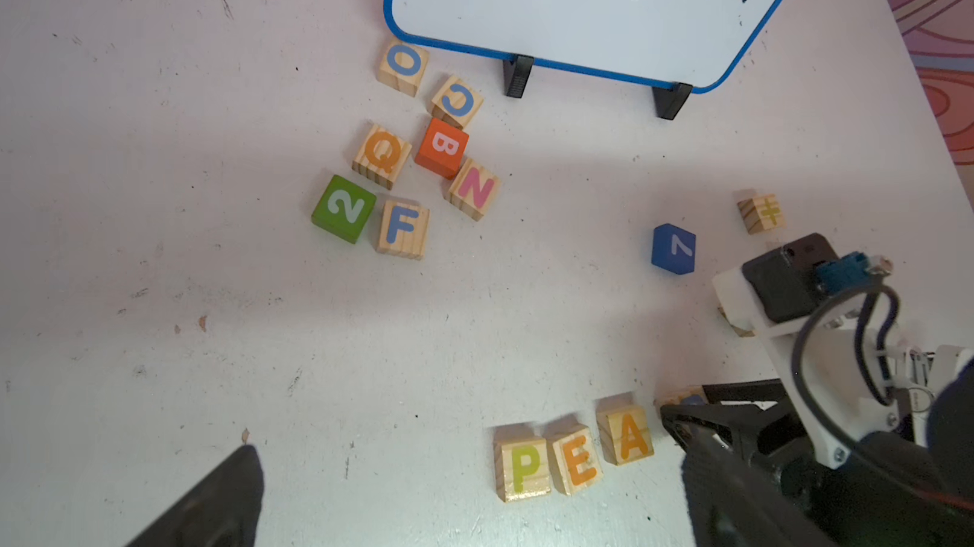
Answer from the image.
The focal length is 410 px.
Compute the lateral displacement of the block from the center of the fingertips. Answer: Right: 11.4 cm.
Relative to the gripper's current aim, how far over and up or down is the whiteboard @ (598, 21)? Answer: Right: 10.6 cm, then up: 8.7 cm.
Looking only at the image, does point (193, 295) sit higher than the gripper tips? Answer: Yes.
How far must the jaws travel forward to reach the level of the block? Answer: 12.4 cm.
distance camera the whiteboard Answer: 30.4 cm.
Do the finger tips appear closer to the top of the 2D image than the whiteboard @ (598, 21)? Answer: No.
